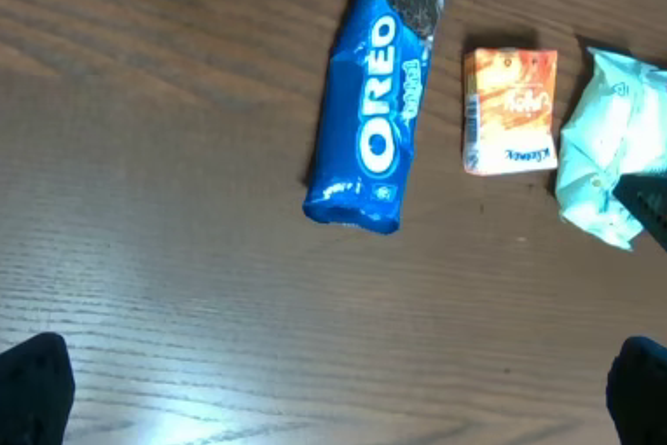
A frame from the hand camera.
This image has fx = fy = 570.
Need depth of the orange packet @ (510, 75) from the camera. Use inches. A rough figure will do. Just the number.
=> 13
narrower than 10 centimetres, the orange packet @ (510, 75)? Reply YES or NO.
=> YES
